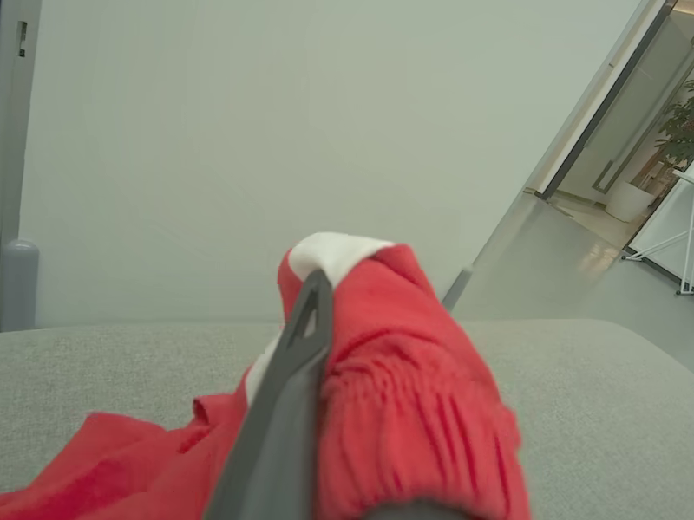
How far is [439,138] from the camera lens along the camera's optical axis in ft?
2.540

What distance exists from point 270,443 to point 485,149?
879 millimetres

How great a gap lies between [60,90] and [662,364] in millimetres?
906

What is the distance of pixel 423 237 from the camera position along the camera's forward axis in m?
0.926

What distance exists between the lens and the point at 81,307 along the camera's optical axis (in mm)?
608

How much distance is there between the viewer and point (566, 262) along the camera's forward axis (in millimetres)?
2593

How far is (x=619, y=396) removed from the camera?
1.725 feet

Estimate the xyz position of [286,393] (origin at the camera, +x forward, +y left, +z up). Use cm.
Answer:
(7.2, 1.0, -2.3)

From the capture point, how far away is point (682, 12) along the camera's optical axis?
3424 mm

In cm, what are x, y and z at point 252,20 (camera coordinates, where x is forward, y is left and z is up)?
(49.9, 11.4, 29.2)

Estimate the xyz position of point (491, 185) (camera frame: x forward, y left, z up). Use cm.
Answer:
(93.7, -31.1, 16.2)

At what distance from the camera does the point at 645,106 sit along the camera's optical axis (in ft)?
12.647

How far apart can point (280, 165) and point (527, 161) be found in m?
0.590

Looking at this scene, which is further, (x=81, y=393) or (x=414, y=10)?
(x=414, y=10)

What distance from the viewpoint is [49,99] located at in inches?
17.24

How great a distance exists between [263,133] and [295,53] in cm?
11.5

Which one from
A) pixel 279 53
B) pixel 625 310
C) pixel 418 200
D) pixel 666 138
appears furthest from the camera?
pixel 666 138

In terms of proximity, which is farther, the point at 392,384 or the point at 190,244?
the point at 190,244

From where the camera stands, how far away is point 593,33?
2.681 ft

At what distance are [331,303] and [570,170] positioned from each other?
431.7cm

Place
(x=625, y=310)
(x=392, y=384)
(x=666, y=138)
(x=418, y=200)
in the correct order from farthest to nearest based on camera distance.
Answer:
(x=666, y=138) > (x=625, y=310) > (x=418, y=200) > (x=392, y=384)

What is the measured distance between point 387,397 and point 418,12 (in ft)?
2.173

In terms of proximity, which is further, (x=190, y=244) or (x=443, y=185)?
(x=443, y=185)
